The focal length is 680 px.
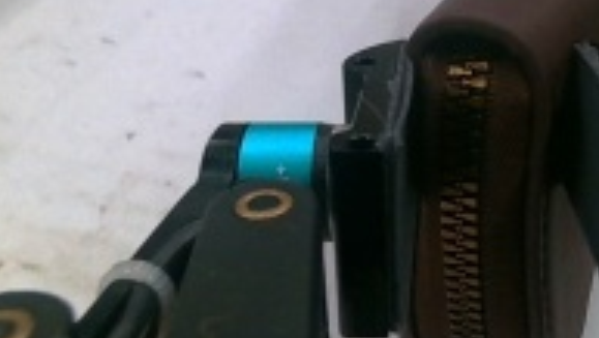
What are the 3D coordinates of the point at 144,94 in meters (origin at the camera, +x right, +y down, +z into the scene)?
(-0.045, -0.023, 0.215)

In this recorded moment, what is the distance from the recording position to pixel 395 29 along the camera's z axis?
0.25 m

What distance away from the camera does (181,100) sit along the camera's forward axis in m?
0.21

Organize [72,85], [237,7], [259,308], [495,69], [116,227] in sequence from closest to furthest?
1. [259,308]
2. [495,69]
3. [116,227]
4. [72,85]
5. [237,7]

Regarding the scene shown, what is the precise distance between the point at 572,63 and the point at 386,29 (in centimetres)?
15.9

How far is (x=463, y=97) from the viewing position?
0.298 ft

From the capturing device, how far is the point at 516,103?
8.9 centimetres

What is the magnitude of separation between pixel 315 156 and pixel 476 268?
3.0cm

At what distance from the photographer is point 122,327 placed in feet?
0.23

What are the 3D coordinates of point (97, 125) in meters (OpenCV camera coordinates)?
(-0.055, -0.013, 0.205)

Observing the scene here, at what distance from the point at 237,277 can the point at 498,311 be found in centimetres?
5.0

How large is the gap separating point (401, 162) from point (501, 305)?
33mm

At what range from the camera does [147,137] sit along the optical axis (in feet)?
0.66

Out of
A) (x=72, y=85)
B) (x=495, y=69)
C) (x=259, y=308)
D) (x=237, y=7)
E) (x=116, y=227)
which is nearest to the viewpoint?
(x=259, y=308)

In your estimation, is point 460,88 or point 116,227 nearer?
point 460,88

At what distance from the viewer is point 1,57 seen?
222 mm

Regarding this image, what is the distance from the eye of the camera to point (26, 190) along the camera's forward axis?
0.614 feet

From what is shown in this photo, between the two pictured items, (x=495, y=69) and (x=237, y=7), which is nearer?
(x=495, y=69)

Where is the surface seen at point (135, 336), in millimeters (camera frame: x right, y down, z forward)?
(-15, 16, 71)

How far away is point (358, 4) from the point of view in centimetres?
25.9

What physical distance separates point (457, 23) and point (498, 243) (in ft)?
0.10
